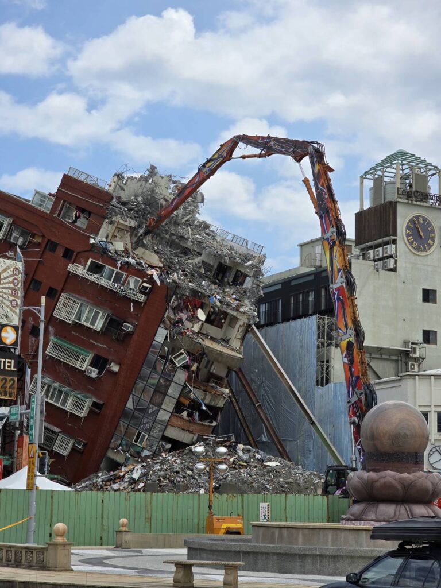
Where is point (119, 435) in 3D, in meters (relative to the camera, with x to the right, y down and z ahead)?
(-6.20, 8.71, 58.19)

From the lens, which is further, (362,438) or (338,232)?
(338,232)

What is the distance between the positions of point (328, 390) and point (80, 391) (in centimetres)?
2114

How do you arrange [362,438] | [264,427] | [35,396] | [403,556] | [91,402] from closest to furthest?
[403,556]
[362,438]
[35,396]
[91,402]
[264,427]

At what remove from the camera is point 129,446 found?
5834 centimetres

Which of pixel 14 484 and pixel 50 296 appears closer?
pixel 14 484

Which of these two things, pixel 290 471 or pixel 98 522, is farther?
pixel 290 471

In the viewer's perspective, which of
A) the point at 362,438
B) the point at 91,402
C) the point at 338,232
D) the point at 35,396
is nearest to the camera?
the point at 362,438

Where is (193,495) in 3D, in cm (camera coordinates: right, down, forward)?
(-124, 917, 4309)

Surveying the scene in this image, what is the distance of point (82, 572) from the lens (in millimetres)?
23922

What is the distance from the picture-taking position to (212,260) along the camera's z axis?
65062 mm

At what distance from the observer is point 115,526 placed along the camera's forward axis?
40.7 metres

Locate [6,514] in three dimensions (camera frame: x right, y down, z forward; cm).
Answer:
(-858, 884, 3794)

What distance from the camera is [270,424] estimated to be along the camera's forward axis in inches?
2707

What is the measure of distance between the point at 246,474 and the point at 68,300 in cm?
1534

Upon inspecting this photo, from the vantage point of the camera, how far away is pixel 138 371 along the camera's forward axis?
57750 mm

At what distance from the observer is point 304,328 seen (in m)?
73.8

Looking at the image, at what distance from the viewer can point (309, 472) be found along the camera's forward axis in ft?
195

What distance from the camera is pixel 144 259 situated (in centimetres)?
6078

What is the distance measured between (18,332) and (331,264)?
19387mm

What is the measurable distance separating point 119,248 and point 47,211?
20.9ft

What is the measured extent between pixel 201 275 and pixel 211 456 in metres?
13.8

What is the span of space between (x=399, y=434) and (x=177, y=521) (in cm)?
1649
